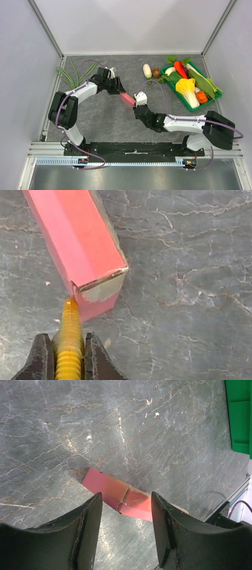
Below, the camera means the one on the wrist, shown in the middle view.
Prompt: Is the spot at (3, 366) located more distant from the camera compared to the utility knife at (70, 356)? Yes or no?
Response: yes

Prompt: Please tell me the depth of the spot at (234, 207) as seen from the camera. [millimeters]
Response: About 257 millimeters.

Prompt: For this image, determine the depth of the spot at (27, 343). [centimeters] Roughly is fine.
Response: About 22 centimeters.

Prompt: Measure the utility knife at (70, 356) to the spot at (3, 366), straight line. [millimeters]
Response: I get 121 millimeters.

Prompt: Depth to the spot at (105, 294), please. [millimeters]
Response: The depth is 179 millimeters.

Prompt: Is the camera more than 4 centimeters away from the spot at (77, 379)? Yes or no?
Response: yes

